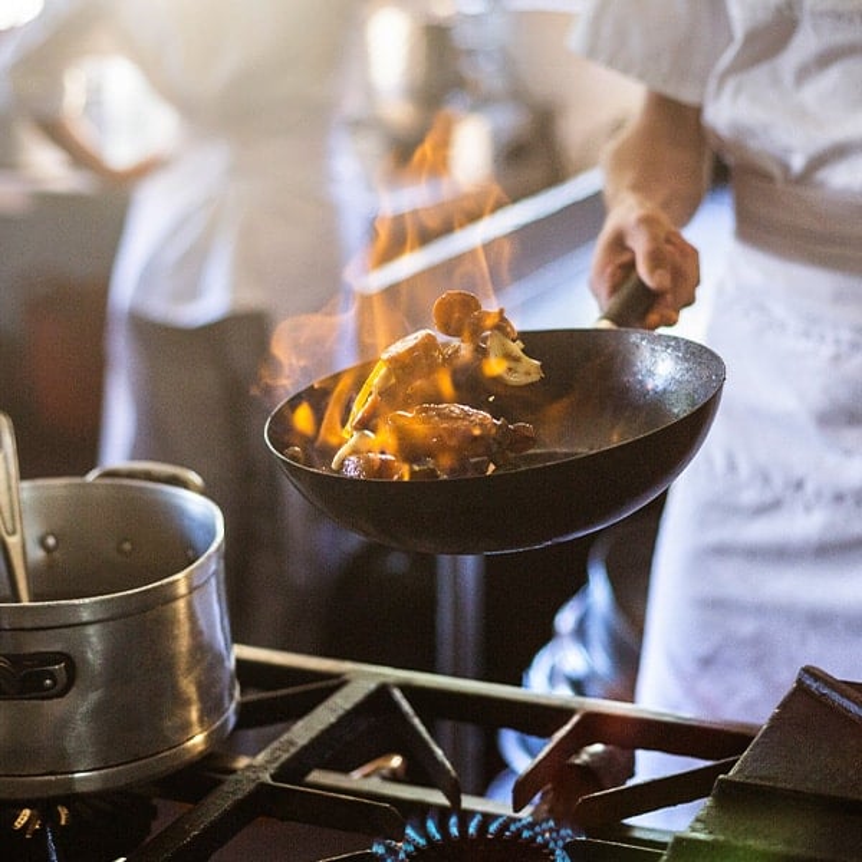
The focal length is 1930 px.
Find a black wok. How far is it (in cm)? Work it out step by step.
Location: (555, 484)
Edge pixels: (313, 502), (719, 398)
Size in the image = √((719 − 313)² + (502 − 398)²) = 419 px
Real size ≈ 24.9 cm
Distance from the camera = focal length × real size ÷ size in the image = 1930 × 24.9 ÷ 419 = 114.7 cm
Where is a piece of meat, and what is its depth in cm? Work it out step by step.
Location: (456, 437)
Edge pixels: (388, 433), (535, 441)
Size in the image = √((535 − 388)² + (441 − 433)²) = 147 px
Real size ≈ 8.9 cm
Distance from the camera = focal length × real size ÷ size in the image = 1930 × 8.9 ÷ 147 = 116.9 cm
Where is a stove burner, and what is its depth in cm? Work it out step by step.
Location: (477, 841)
Edge pixels: (375, 844), (573, 836)
Size in the image = √((573 − 375)² + (844 − 836)²) = 198 px
Real size ≈ 11.6 cm
Distance from the camera = focal length × real size ÷ size in the image = 1930 × 11.6 ÷ 198 = 113.1 cm
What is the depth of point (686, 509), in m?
1.635
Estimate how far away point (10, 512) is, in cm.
120.3
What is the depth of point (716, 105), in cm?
158.9
